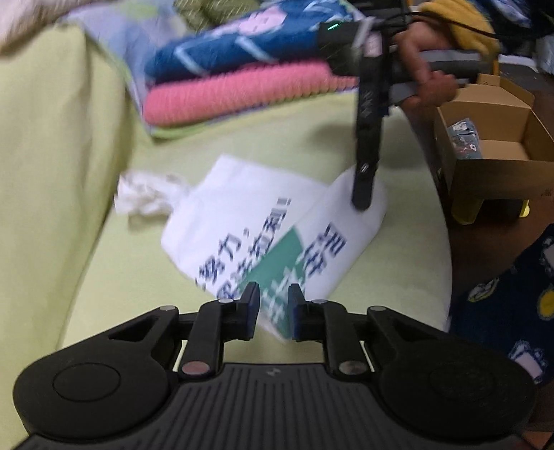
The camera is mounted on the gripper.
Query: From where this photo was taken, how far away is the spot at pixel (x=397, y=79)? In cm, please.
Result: 20 centimeters
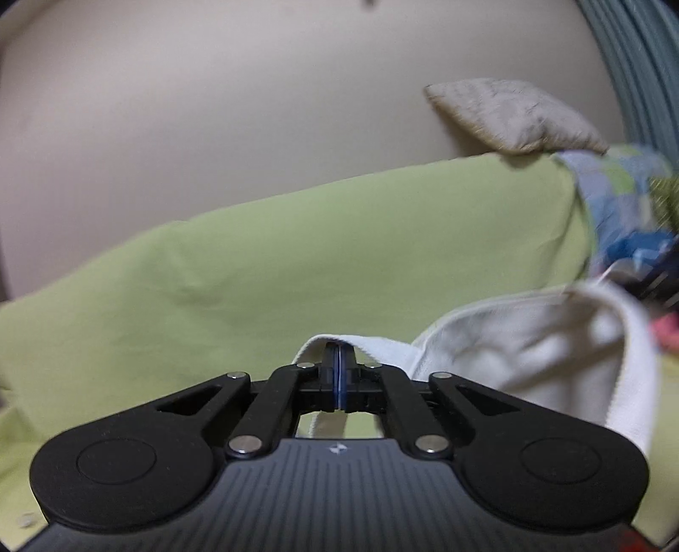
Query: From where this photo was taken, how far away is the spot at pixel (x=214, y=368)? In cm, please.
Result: 59 centimeters
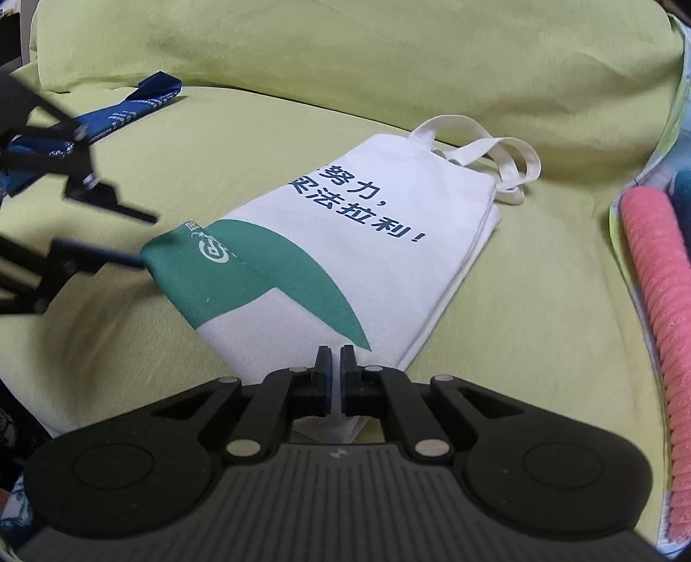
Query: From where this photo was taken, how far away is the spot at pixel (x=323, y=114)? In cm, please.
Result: 47 centimeters
